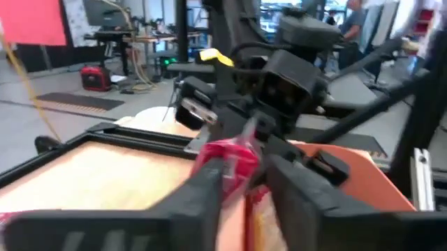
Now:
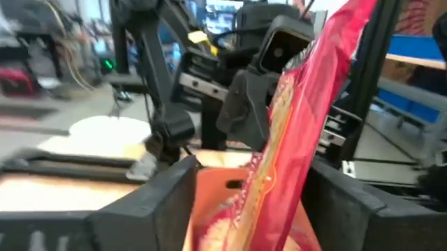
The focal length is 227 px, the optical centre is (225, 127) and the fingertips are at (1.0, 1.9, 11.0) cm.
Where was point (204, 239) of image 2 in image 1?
[257, 205]
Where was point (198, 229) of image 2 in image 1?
[253, 197]
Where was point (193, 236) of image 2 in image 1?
[245, 205]
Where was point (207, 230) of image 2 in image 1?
[260, 198]
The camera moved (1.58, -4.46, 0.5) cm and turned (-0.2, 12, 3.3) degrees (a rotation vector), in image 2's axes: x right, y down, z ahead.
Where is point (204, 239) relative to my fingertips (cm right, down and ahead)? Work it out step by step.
In image 1: (257, 205)
Lens distortion: small
With the camera's turn undone = (257, 205) rotated by (0.2, -12, -3.3) degrees = (214, 203)
Disparity in y = 203 - 239 = -36 px
Pixels from centre = 203 - 127 = 76 px
Depth = (focal length · move down - pixels from centre · move ahead) / disparity = (227 · (-4.46) - 76 · 0.5) / (-36) = (-1012.42 - 38) / (-36) = -1050.42 / (-36) = 29.2 cm
Right of the camera = (x - centre x) · depth / focal length = (204 - 225) · 29.2 / 227 = -2.7 cm
Down from the camera = (y - centre y) · depth / focal length = (239 - 127) · 29.2 / 227 = 14.4 cm
From the fingertips = (right, down, depth) - fingertips = (-2.7, 14.4, 29.2) - (1.0, 1.9, 11.0) = (-3.7, 12.5, 18.2) cm
Between the fingers? no
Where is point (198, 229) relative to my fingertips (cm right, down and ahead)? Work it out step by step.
In image 1: (253, 197)
Lens distortion: small
With the camera's turn undone = (253, 197) rotated by (0.2, -12, -3.3) degrees = (209, 195)
Disparity in y = 195 - 229 = -34 px
Pixels from centre = 195 - 127 = 68 px
Depth = (focal length · move down - pixels from centre · move ahead) / disparity = (227 · (-4.46) - 68 · 0.5) / (-34) = (-1012.42 - 34) / (-34) = -1046.42 / (-34) = 30.8 cm
Right of the camera = (x - centre x) · depth / focal length = (198 - 225) · 30.8 / 227 = -3.7 cm
Down from the camera = (y - centre y) · depth / focal length = (229 - 127) · 30.8 / 227 = 13.8 cm
From the fingertips = (right, down, depth) - fingertips = (-3.7, 13.8, 30.8) - (1.0, 1.9, 11.0) = (-4.7, 11.9, 19.8) cm
Between the fingers? no
